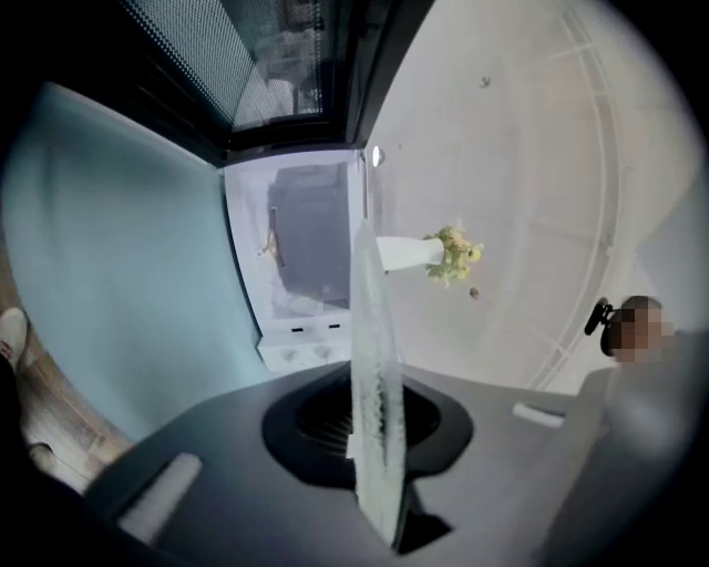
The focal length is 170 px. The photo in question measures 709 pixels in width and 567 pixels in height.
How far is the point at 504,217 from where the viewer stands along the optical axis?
190.6 cm

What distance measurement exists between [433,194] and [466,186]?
828mm

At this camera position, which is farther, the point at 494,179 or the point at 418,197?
the point at 418,197

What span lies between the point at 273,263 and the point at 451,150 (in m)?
3.693

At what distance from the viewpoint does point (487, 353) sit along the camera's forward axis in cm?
242.1

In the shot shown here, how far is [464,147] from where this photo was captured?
2.127 m

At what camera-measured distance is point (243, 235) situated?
25.3 cm

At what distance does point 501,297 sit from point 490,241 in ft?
2.960

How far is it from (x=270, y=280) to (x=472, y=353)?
371.9 centimetres

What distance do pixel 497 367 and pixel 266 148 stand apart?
366.9 centimetres

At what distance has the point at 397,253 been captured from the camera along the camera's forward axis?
41.5 centimetres

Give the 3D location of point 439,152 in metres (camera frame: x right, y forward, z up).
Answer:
(1.633, 2.651, 2.587)

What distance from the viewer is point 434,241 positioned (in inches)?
17.04

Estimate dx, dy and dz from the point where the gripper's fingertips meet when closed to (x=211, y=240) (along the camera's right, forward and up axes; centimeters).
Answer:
(-23.3, 9.6, 11.6)

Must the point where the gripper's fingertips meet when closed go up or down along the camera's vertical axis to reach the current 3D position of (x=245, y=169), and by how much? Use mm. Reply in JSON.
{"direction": "up", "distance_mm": 231}

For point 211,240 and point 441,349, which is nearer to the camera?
point 211,240

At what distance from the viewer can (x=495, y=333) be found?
2.290 meters

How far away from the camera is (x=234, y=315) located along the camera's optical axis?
26.1cm

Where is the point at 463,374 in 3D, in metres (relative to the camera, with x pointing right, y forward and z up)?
(2.032, 2.646, -1.787)

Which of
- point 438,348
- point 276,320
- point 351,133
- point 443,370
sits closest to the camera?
point 351,133

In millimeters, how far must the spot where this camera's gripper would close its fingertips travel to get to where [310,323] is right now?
250

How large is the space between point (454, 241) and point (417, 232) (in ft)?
12.577

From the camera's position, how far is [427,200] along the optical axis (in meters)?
3.349

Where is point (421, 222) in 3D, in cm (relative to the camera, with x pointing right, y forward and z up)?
(150.6, 366.7, 140.2)

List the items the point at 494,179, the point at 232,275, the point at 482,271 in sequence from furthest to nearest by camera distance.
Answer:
the point at 482,271 > the point at 494,179 > the point at 232,275

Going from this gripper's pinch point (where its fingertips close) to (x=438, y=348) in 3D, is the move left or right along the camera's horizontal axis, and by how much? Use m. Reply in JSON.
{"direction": "right", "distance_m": 1.750}
